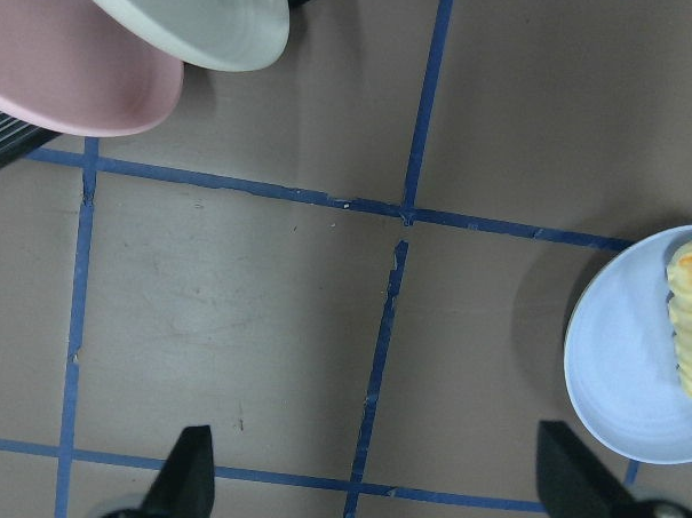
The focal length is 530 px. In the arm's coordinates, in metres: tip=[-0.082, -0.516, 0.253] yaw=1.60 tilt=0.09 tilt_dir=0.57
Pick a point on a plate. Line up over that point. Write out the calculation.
Plate: at (629, 398)
Where the gripper would land: (329, 258)
Offset right in the image: about 0.253 m
Offset up in the image: about -0.125 m
Image right, in the arm's axes = (cos(yaw), sin(yaw)) = (cos(1.60), sin(1.60)) = (-0.029, 1.000)
Image up, in the arm's axes = (-sin(yaw), cos(yaw)) = (-1.000, -0.029)
Move = offset right * image right + offset up * image up = 0.253 * (-0.029, 1.000) + (-0.125) * (-1.000, -0.029) = (0.118, 0.257) m
Goal = tip + move = (-0.082, -0.516) + (0.118, 0.257) = (0.036, -0.259) m
Distance to move = sqrt(0.118^2 + 0.257^2) = 0.283 m
Lined up before the move (within 0.02 m)? 0.283 >= 0.02, so no
